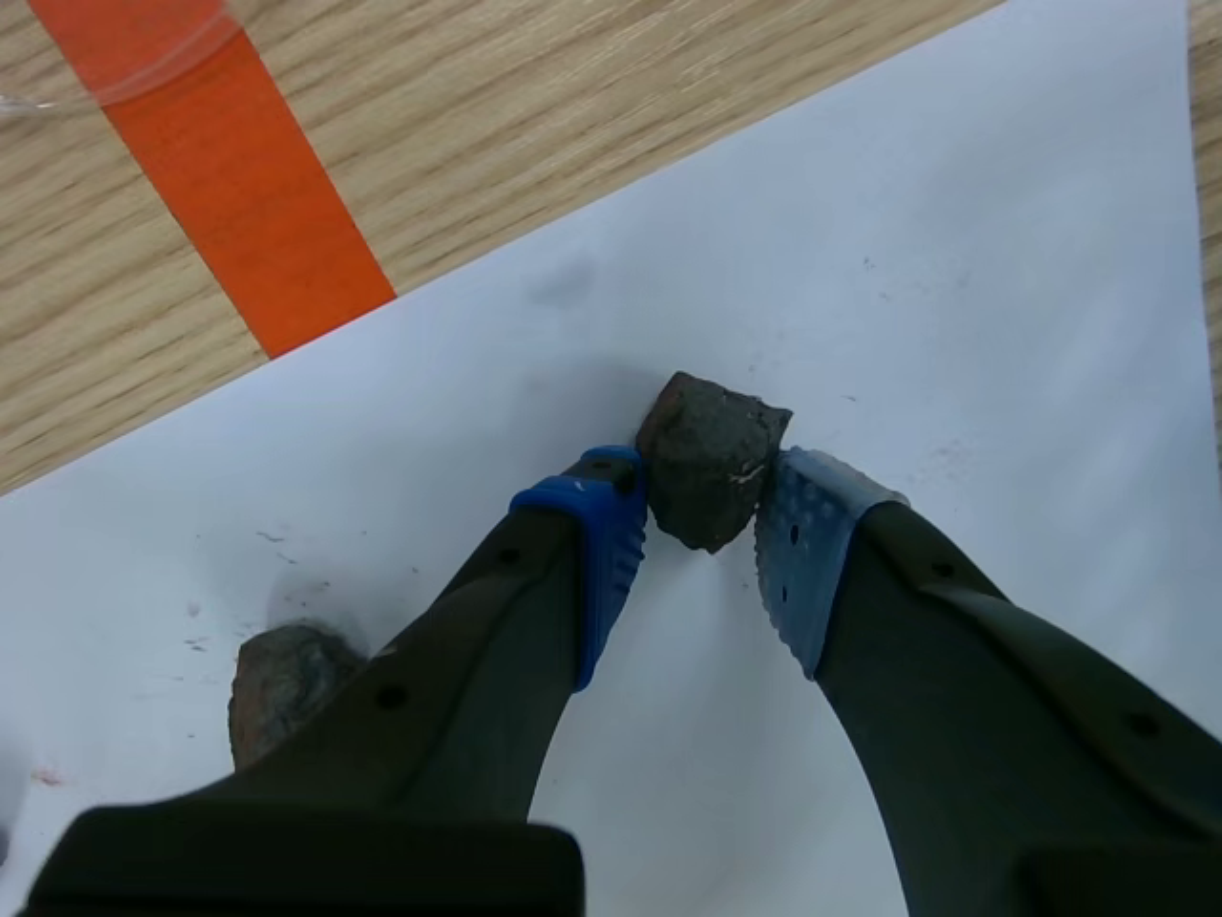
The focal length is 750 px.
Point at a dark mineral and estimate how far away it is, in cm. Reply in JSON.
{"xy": [711, 457], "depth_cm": 11.8}
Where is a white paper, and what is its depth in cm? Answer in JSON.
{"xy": [993, 287], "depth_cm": 11.7}
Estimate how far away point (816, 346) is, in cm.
11.7
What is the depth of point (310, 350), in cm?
10.6
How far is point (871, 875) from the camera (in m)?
0.168
